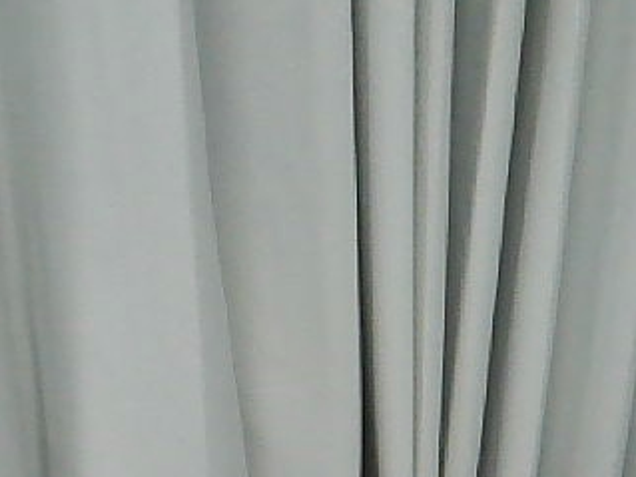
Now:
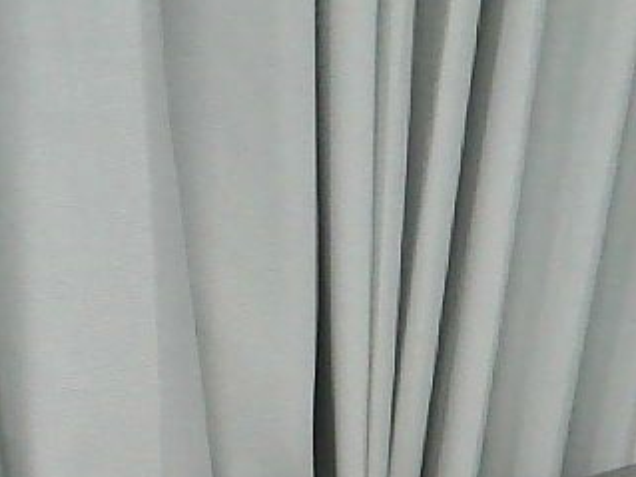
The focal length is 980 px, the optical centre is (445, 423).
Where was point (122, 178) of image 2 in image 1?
[171, 296]
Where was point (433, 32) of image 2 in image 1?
[468, 138]
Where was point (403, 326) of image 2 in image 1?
[447, 419]
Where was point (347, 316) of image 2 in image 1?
[391, 413]
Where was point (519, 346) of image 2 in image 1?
[563, 432]
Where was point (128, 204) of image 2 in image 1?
[177, 320]
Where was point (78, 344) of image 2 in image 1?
[130, 455]
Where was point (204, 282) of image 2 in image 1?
[251, 387]
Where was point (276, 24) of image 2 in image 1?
[316, 141]
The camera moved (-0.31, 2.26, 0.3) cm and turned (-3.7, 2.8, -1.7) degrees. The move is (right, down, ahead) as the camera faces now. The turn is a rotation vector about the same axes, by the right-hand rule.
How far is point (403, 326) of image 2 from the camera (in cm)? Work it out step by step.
Match in image 1: (447, 419)
Lens distortion: small
Without the rotation = (447, 419) rotated by (3.7, -2.8, 1.7) degrees = (400, 355)
Disparity in y = 355 - 326 = 29 px
Pixels from centre = 355 - 423 = -68 px
Depth = (focal length × move down - pixels from centre × move ahead) / disparity = (980 × 2.26 - (-68) × 0.3) / 29 = (2214.8 - (-20.4)) / 29 = 2235.2 / 29 = 77.1 cm
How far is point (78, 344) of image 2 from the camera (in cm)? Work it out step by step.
Match in image 1: (130, 455)
Lens distortion: small
Without the rotation = (130, 455) rotated by (3.7, -2.8, 1.7) degrees = (76, 381)
Disparity in y = 381 - 344 = 37 px
Pixels from centre = 381 - 423 = -42 px
Depth = (focal length × move down - pixels from centre × move ahead) / disparity = (980 × 2.26 - (-42) × 0.3) / 37 = (2214.8 - (-12.6)) / 37 = 2227.4 / 37 = 60.2 cm
